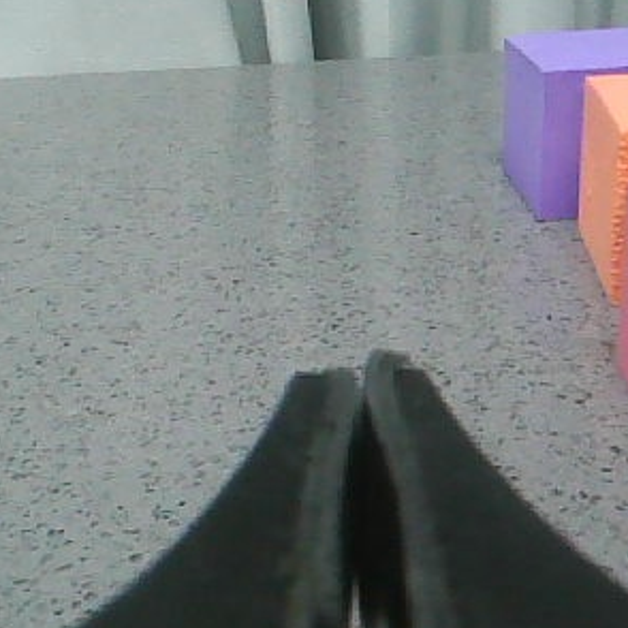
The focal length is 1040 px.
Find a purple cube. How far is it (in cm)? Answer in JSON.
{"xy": [547, 63], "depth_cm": 39.3}
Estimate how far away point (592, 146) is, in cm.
36.1
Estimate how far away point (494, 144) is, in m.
0.490
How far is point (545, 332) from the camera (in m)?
0.323
